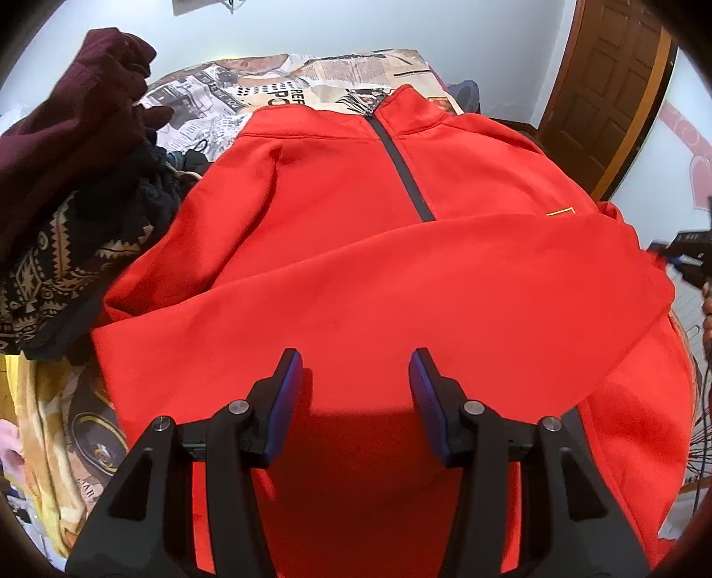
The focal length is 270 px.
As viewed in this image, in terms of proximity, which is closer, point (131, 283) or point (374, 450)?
point (374, 450)

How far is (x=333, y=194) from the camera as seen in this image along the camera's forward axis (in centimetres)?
20.3

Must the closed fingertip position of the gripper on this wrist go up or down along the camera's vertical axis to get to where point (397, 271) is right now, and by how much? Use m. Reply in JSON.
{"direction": "up", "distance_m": 0.045}

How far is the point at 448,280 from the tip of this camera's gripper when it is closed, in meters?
0.069

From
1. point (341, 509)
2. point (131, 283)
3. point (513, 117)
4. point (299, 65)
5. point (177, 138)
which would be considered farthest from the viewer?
point (513, 117)

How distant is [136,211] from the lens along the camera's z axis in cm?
13.1

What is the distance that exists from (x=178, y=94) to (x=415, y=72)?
53.5 cm

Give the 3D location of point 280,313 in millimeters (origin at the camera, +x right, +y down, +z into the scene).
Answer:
(-42, 13, 146)

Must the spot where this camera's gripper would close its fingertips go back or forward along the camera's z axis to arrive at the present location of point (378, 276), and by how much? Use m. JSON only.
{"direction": "forward", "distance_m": 0.027}

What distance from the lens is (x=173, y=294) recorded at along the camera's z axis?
155mm

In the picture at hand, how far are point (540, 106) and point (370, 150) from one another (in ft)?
7.431

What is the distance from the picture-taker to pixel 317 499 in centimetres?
9.1

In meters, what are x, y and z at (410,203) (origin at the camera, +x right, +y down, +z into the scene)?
(0.041, -0.064, 0.195)

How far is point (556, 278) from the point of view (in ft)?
0.464

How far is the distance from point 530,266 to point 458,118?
18.9cm

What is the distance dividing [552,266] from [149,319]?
256mm

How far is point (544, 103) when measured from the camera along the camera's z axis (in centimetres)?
135.7

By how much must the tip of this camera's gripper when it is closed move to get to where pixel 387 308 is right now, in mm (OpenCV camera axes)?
(17, -24, 13)

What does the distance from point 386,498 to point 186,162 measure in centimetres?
36.4

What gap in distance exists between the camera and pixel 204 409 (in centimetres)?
11.1

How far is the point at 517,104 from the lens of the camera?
4.663 feet

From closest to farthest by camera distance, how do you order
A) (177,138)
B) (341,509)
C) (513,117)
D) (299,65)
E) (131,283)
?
(341,509)
(131,283)
(177,138)
(299,65)
(513,117)

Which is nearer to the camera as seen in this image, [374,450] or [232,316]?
[374,450]

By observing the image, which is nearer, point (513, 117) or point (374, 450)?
point (374, 450)

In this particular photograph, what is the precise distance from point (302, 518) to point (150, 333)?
12.8 centimetres

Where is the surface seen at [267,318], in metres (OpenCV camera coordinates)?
(-0.049, 0.016, 0.144)

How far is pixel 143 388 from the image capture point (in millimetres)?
110
